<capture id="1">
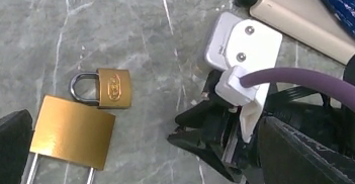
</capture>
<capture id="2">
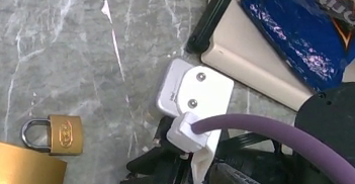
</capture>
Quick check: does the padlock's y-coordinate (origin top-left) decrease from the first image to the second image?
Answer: no
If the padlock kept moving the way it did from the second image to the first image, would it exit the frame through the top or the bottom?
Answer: the top
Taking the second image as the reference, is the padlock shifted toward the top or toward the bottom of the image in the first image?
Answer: toward the top
